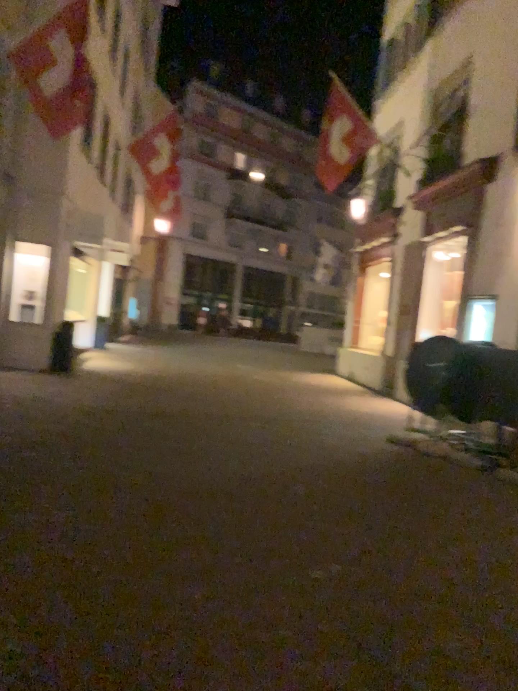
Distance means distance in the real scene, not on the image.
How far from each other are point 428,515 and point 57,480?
2900mm

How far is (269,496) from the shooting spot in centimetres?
450

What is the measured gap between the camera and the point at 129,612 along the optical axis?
2820 millimetres

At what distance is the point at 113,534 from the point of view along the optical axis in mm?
3701

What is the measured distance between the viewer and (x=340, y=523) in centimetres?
404

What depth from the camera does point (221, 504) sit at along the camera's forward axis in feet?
14.1

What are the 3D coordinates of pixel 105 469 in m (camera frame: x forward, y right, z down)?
(4.95, -1.30, 1.12)

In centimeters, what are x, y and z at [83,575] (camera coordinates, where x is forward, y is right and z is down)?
(317, -95, 129)

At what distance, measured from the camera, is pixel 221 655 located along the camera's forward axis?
2533 millimetres

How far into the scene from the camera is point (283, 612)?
2.90 m

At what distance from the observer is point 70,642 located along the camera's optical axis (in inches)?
101

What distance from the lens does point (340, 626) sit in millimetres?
2807

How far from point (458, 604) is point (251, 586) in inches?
43.4

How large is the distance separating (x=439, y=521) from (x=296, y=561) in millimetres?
1335

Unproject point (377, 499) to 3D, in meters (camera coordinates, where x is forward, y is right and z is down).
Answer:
(4.55, 0.94, 1.27)
